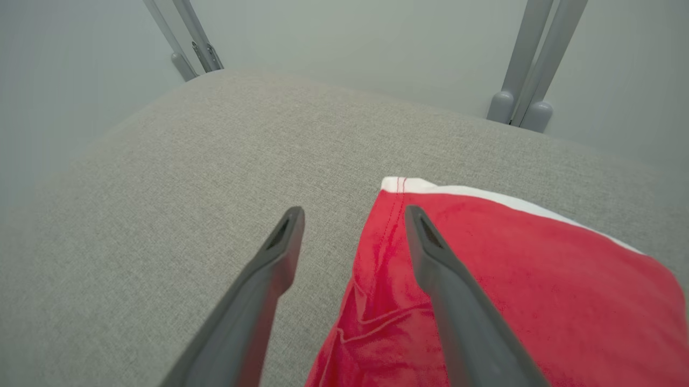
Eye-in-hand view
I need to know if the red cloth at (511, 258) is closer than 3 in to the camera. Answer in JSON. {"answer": false}
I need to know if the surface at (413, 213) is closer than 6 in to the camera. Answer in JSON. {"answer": true}
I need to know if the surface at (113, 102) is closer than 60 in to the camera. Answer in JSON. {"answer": true}
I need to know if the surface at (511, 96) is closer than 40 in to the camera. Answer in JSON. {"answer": true}
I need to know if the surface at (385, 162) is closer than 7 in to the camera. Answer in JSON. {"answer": false}
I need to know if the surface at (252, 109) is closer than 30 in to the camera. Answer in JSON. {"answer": true}
